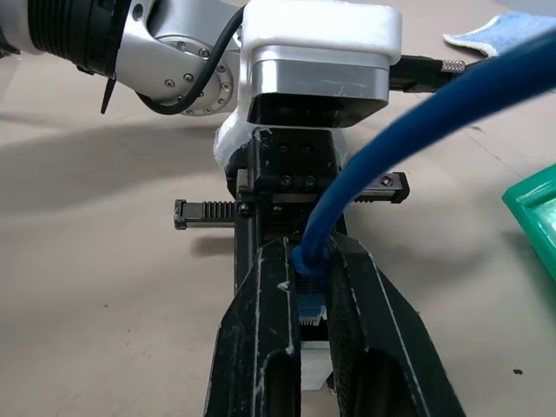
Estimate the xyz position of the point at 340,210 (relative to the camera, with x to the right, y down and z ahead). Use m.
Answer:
(0.013, 0.000, 0.066)

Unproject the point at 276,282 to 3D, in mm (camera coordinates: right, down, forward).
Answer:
(1, 15, 70)

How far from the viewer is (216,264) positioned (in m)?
0.165

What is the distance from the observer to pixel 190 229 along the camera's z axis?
0.179m

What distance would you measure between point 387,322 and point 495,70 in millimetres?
43

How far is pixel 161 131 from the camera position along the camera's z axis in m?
0.242

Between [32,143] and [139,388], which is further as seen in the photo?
[32,143]

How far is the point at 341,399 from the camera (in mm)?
68

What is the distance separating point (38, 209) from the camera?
0.597 ft

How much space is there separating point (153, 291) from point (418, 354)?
12.4 cm

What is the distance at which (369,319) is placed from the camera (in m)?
0.062

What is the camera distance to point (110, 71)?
0.182m

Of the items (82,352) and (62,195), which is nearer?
(82,352)

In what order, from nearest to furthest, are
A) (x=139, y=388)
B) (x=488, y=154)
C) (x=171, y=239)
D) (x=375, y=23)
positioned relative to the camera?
(x=375, y=23) → (x=139, y=388) → (x=171, y=239) → (x=488, y=154)

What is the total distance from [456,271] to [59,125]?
0.878ft

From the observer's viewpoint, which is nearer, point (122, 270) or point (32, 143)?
point (122, 270)

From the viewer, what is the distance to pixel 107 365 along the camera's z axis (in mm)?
130

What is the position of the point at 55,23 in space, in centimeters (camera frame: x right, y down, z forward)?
(-10.4, -8.9, 16.3)

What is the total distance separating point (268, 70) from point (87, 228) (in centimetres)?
13.4

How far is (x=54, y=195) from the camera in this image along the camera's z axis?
0.191m

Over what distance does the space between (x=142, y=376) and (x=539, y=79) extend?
143 millimetres

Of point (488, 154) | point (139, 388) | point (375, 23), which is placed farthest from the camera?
point (488, 154)

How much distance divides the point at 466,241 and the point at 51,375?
0.662ft
